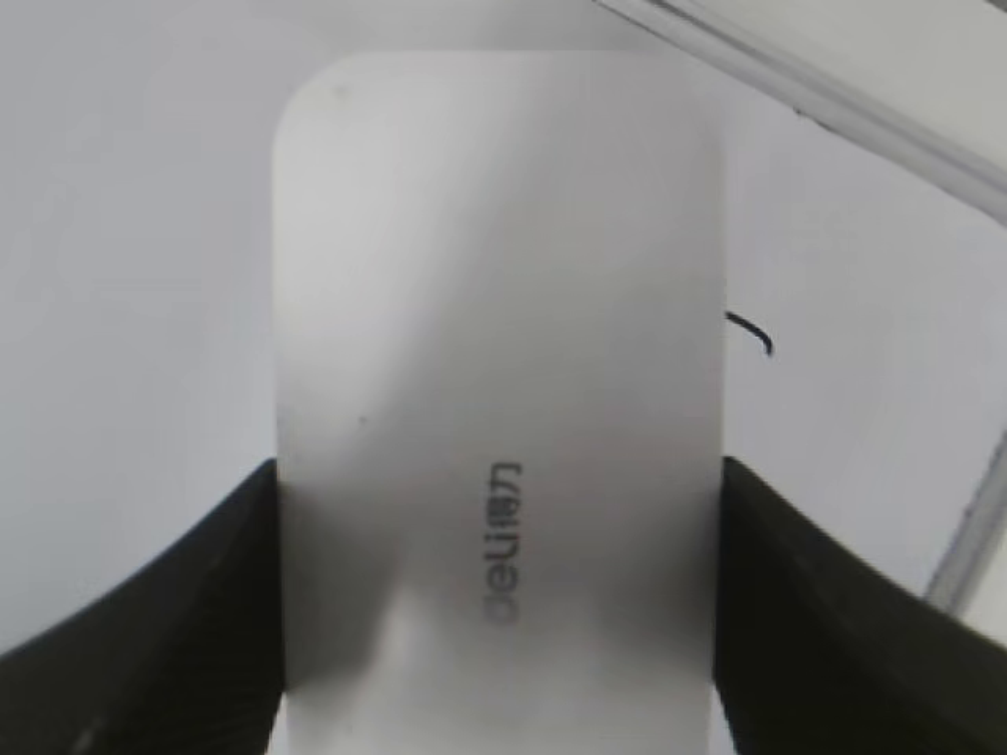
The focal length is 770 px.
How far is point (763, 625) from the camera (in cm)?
9.2
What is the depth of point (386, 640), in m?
0.105
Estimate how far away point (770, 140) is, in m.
0.315
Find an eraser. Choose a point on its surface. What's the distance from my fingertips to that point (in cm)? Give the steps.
Where the fingertips would meet: pixel (499, 510), depth ~ 12.1 cm
Eraser: pixel (501, 427), depth ~ 10.2 cm
Forward = object depth - fingertip depth = 10.2 - 12.1 = -1.9 cm
Right of the fingertips ~ 0.0 cm
Down from the fingertips ~ -1.5 cm
Distance = sqrt(forward**2 + right**2 + down**2) = sqrt((-1.9)**2 + 0.0**2 + (-1.5)**2) = 2.4 cm
